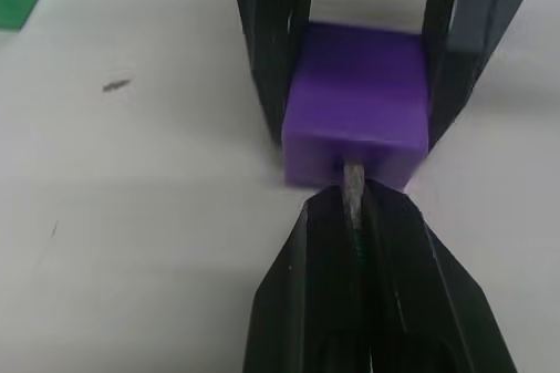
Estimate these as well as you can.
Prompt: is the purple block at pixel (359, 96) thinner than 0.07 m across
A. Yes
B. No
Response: A

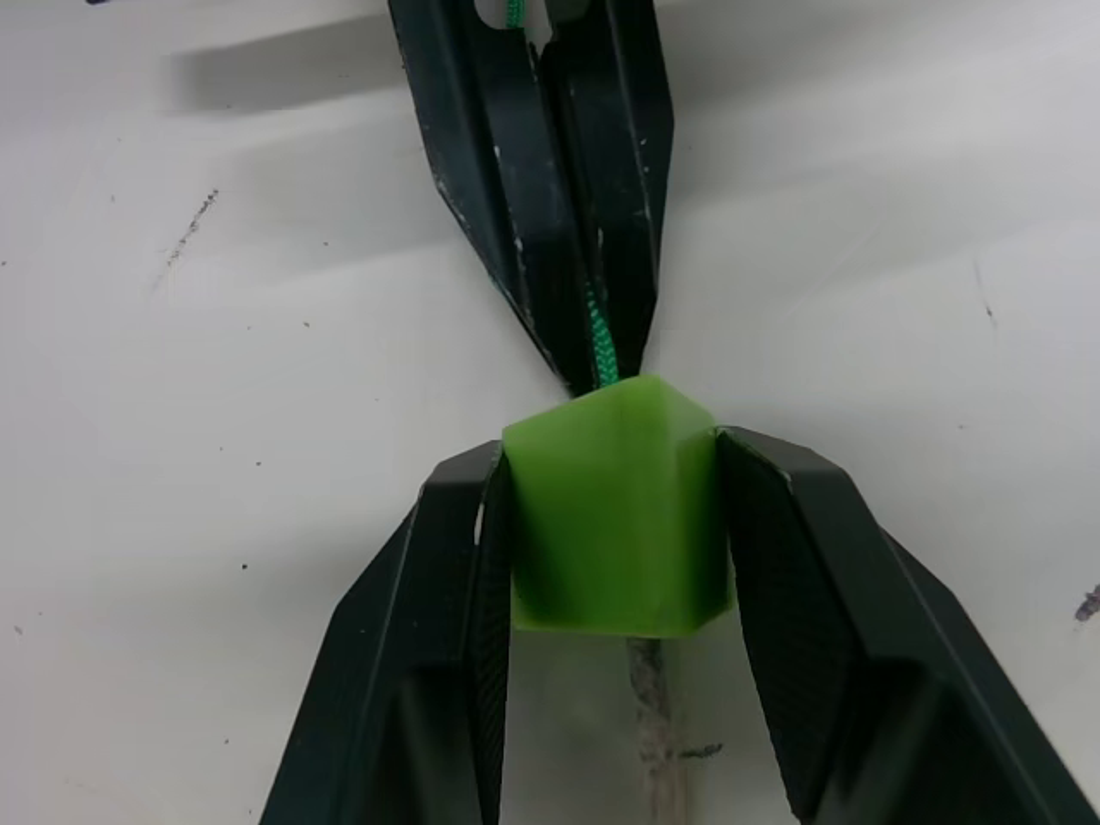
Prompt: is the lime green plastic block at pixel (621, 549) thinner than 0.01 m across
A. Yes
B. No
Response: B

